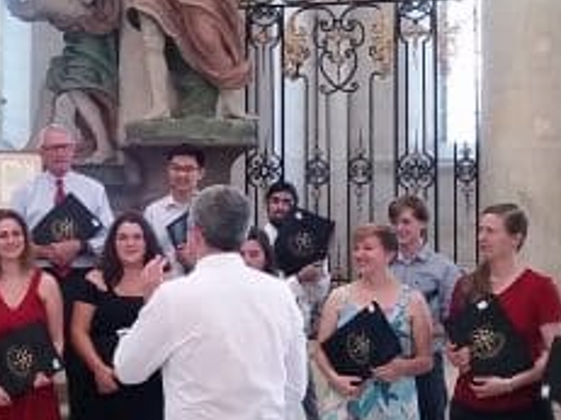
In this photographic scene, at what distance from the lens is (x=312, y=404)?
7972mm

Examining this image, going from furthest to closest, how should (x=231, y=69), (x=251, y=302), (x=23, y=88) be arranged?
1. (x=23, y=88)
2. (x=231, y=69)
3. (x=251, y=302)

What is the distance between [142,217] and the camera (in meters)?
6.48

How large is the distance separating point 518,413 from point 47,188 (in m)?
3.05

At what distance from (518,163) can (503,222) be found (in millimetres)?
4103

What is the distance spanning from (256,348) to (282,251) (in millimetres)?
3221

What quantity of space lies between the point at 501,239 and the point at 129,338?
2.00 metres

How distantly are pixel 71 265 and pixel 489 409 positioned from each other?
2234 mm

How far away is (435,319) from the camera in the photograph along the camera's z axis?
7767mm

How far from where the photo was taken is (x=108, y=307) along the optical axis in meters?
6.54

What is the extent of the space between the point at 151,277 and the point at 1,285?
0.61 metres

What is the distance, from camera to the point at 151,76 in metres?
10.4

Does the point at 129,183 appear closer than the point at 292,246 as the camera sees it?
No

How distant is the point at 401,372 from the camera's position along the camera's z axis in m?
6.36

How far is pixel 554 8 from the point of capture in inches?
403

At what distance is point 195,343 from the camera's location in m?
4.47

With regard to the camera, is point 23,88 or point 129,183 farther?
point 23,88

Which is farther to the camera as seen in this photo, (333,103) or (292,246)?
(333,103)

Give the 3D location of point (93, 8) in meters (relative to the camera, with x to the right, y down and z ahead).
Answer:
(-1.27, -1.38, 10.74)

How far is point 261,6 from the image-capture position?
10.9 meters

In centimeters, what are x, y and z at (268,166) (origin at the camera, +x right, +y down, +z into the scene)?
(-10, -34, 1225)

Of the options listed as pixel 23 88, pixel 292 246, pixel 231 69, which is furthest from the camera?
pixel 23 88

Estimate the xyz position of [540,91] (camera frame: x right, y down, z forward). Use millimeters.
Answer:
(1599, -746, 10205)
